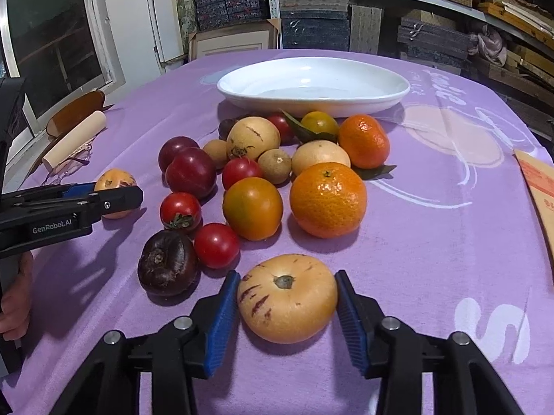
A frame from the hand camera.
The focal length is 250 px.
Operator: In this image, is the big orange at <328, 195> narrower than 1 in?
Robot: no
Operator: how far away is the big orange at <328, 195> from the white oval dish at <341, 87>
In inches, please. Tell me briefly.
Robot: Around 10.7 in, point to point.
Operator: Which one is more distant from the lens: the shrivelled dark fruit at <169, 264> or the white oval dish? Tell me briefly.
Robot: Looks like the white oval dish.
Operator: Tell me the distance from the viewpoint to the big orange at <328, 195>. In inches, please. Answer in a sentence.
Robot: The big orange at <328, 195> sits about 5.2 in away.
